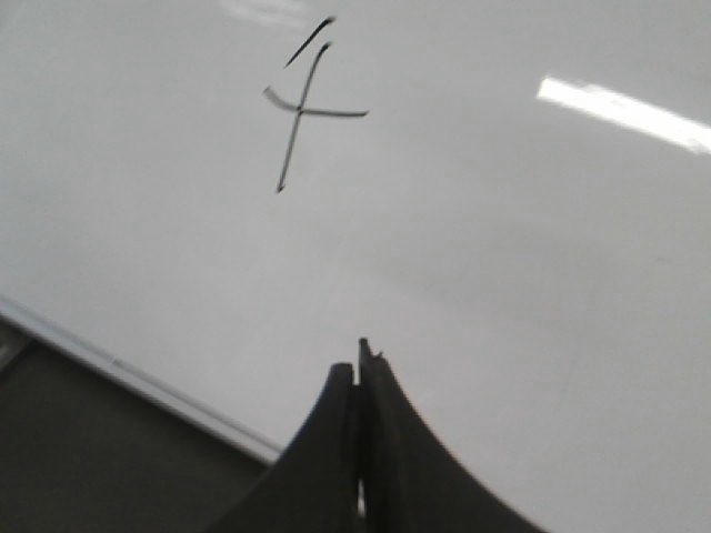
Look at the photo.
> Point <191, 178> nearer to the lens than point <298, 485>?
Options: Yes | No
No
> Point <422, 260> nearer to the lens than point <127, 123>?
Options: Yes | No
Yes
> Where along the depth axis is point <491, 376>, counting from the camera?
Options: 99.9 centimetres | 38.4 centimetres | 61.9 centimetres
38.4 centimetres
> What depth would a depth sensor at the camera report for point <413, 335>?
Options: 39.9 centimetres | 23.0 centimetres | 13.3 centimetres | 69.0 centimetres
39.9 centimetres
> Looking at this photo, what's the depth of point <168, 30>?
Options: 78.3 centimetres | 41.4 centimetres | 148.0 centimetres | 21.9 centimetres
41.4 centimetres
> I want to know how far point <191, 178> is from point <168, 30>.
Options: 11.0 centimetres | 20.4 centimetres
11.0 centimetres
